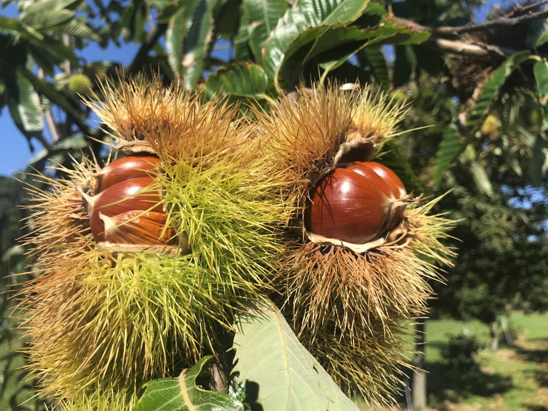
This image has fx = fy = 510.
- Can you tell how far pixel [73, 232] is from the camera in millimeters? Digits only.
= 173
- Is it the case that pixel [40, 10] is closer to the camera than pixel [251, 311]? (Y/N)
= N
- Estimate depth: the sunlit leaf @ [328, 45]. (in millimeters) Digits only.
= 209
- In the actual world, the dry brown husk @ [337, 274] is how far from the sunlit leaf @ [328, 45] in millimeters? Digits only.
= 97
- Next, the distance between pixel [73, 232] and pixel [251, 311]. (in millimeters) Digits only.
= 67
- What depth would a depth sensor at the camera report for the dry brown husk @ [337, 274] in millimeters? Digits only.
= 169
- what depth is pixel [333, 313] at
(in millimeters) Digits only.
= 175
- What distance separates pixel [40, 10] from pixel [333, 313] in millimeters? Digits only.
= 222
